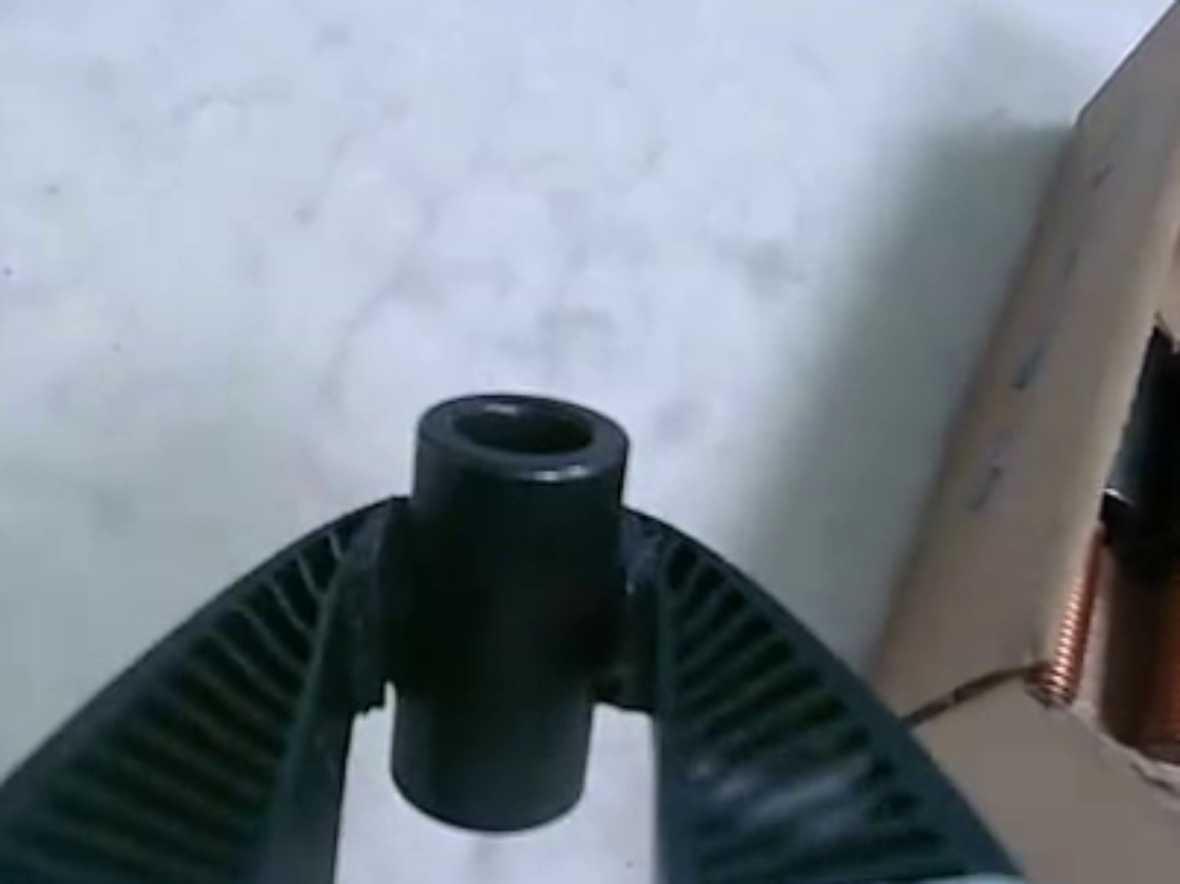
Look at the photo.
If you covered the left half of this photo with your hand, would most of the cardboard box at x=1081, y=364 still be visible? Yes.
Would turning the camera right reduce the error in centring the cardboard box at x=1081, y=364? Yes.
